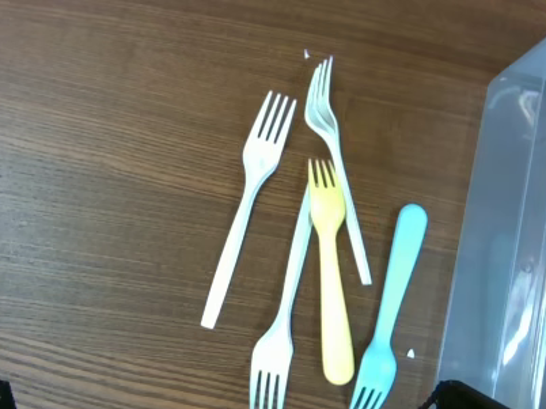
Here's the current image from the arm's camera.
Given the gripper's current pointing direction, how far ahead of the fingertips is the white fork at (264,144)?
247 mm

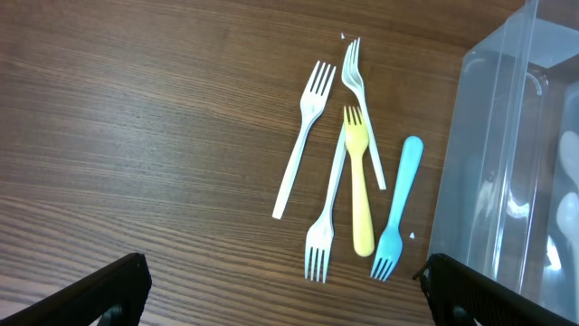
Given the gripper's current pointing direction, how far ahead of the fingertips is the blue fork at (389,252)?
158 mm

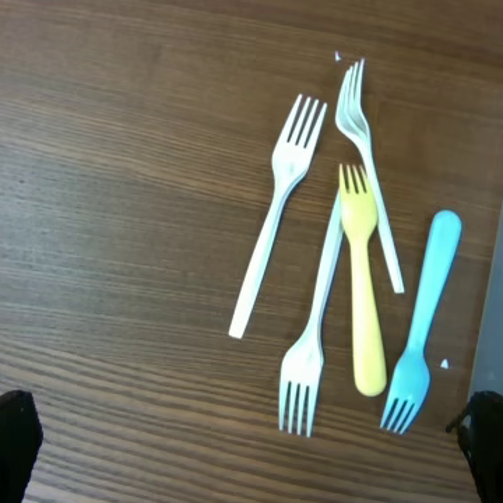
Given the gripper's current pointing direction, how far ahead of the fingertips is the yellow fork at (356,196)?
229 mm

